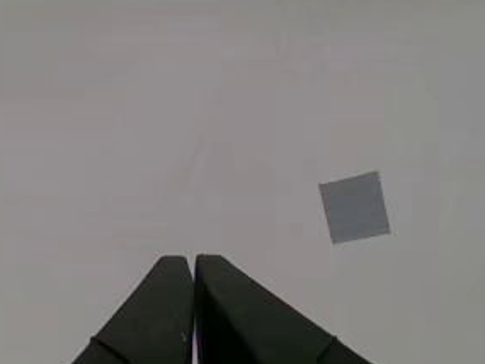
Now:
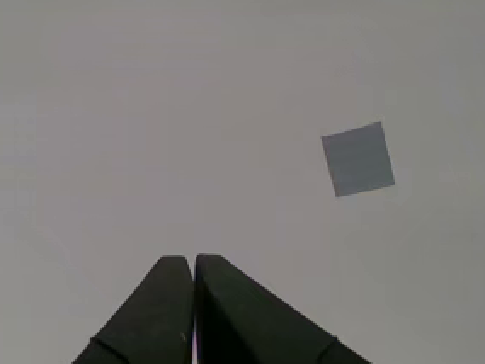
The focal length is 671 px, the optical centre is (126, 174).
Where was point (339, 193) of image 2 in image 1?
[335, 239]
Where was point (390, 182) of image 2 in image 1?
[386, 231]
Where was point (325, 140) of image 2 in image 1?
[323, 187]
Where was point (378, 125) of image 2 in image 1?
[375, 174]
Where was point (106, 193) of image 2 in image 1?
[104, 233]
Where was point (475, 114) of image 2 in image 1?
[470, 166]
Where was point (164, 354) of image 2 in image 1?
on the gripper
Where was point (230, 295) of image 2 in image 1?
on the gripper
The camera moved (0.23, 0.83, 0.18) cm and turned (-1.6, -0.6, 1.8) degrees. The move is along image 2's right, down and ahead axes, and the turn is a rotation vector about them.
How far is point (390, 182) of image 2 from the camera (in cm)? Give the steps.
Match in image 1: (386, 231)
Lens distortion: small
Corrected for the turn = (386, 231) rotated by (1.6, 0.6, -1.8) degrees = (395, 204)
Shift in y = 204 - 182 = 22 px
Pixels from centre = 204 - 174 = 30 px
Depth = (focal length · move down - pixels from centre · move ahead) / shift = (671 · 0.83 - 30 · 0.18) / 22 = (556.93 - 5.4) / 22 = 551.53 / 22 = 25.1 cm
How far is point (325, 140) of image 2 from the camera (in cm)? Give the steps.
Match in image 1: (323, 187)
Lens distortion: small
Corrected for the turn = (323, 187) rotated by (1.6, 0.6, -1.8) degrees = (331, 162)
Shift in y = 162 - 140 = 22 px
Pixels from centre = 162 - 174 = -12 px
Depth = (focal length · move down - pixels from centre · move ahead) / shift = (671 · 0.83 - (-12) · 0.18) / 22 = (556.93 - (-2.16)) / 22 = 559.09 / 22 = 25.4 cm
